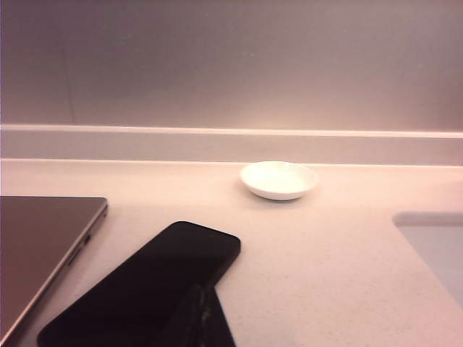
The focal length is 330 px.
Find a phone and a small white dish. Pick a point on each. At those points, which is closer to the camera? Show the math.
Phone: at (145, 288), depth ≈ 25.9 cm
Small white dish: at (279, 180), depth ≈ 46.6 cm
Depths: 25.9 < 46.6
Closer to the camera: phone
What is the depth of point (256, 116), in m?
0.523
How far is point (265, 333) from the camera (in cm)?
23.6
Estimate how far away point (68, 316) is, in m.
0.232
